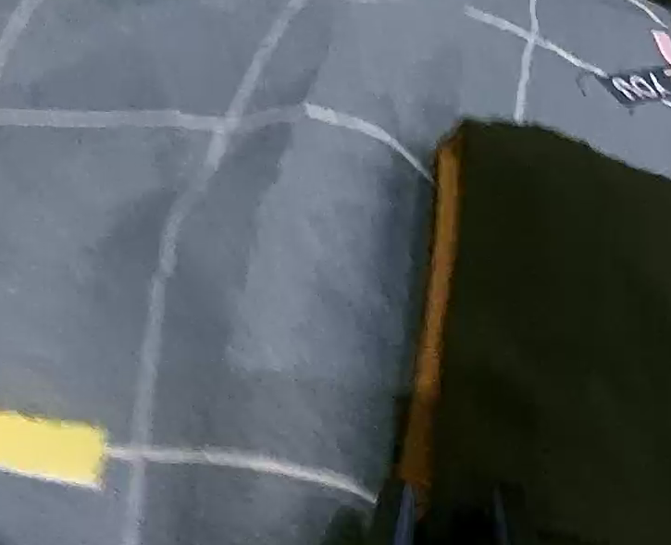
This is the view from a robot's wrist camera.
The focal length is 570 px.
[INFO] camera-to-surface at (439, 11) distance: 28.3 centimetres
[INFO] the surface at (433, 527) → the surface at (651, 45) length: 34.9 centimetres
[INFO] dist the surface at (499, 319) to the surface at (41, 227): 15.8 centimetres
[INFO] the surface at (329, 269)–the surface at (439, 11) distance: 18.8 centimetres
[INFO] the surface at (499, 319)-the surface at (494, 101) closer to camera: The surface at (499, 319)
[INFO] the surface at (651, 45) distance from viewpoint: 32.6 centimetres
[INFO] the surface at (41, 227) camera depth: 18.5 centimetres
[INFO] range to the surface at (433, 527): 13.3 centimetres
